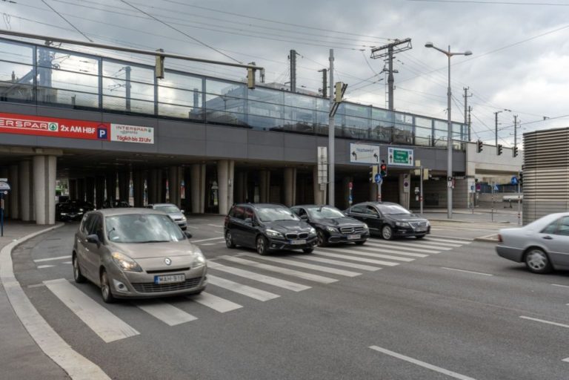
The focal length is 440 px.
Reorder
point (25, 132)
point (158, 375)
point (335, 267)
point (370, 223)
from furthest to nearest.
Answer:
point (25, 132) > point (370, 223) > point (335, 267) > point (158, 375)

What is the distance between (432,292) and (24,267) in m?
10.4

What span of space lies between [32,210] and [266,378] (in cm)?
3325

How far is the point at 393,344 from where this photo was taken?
5.28 metres

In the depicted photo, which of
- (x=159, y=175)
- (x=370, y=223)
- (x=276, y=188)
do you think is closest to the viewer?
(x=370, y=223)

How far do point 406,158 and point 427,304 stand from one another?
145 feet

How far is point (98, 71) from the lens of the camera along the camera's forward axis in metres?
30.7

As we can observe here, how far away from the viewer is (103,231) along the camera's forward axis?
7977 mm

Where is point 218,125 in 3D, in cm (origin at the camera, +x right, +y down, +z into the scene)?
(-538, -520, 3553)

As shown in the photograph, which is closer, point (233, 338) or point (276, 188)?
point (233, 338)

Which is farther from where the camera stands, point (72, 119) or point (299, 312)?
point (72, 119)

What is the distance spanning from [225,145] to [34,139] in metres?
13.8

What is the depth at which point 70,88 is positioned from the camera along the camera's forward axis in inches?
1144

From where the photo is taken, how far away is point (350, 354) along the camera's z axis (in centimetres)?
496

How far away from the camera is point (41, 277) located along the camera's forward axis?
10.2m

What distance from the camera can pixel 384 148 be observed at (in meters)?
47.8

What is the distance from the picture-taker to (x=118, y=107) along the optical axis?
31.0 metres

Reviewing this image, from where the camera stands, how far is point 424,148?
173 feet

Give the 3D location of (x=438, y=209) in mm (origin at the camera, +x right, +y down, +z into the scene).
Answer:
(19194, 2440, 54406)

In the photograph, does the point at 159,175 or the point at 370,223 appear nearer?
the point at 370,223

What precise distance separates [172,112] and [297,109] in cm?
1245

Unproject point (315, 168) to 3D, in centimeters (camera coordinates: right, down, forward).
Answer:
(326, -224, 4641)

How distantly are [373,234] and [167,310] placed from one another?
42.6 ft
